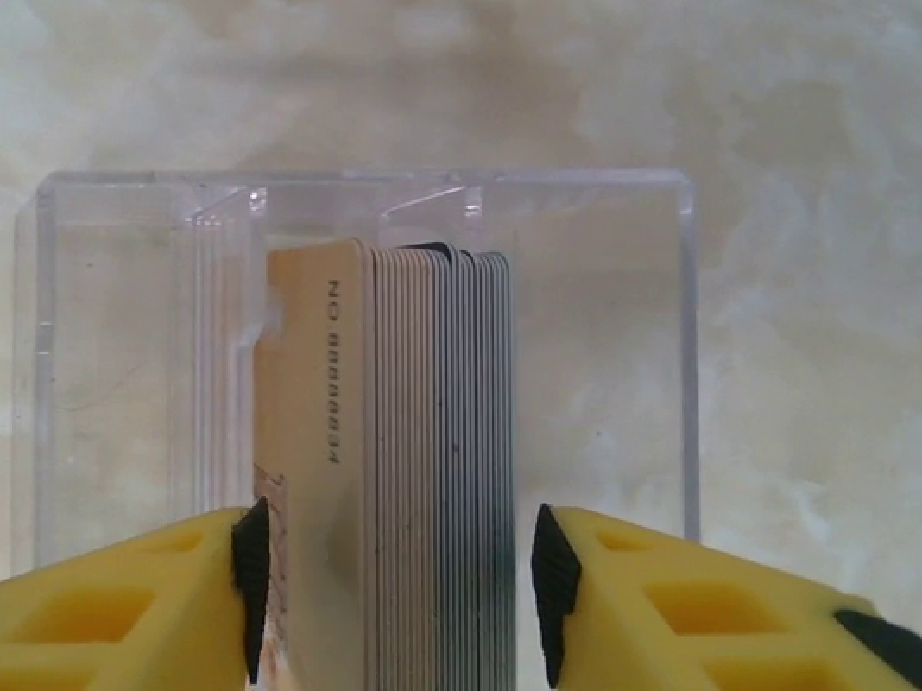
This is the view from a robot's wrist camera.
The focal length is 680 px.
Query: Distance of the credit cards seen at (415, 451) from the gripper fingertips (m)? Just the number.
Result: 0.013
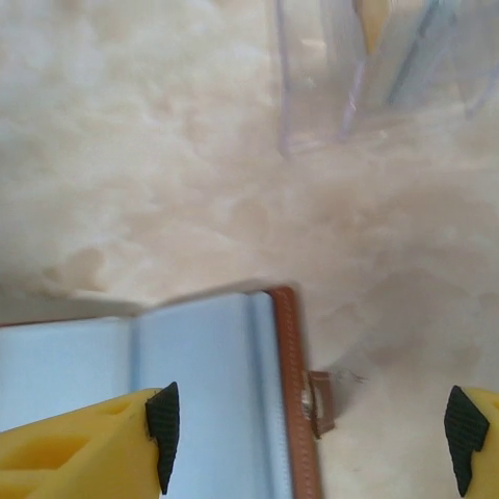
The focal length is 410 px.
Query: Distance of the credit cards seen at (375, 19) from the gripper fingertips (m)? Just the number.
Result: 0.133
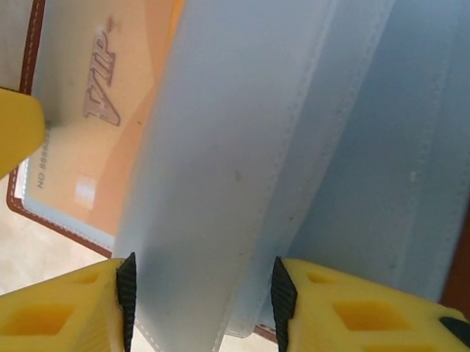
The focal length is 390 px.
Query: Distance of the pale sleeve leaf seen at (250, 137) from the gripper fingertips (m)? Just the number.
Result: 0.036
